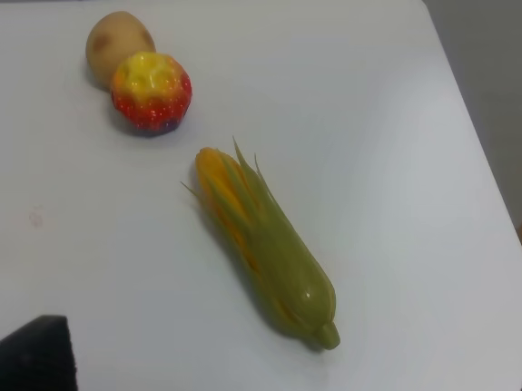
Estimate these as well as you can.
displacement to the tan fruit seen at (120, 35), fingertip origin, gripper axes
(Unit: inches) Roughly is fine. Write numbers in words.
Six inches to the left, then two inches up, then sixteen inches forward.

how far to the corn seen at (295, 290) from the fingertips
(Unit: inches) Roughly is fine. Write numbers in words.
Ten inches.

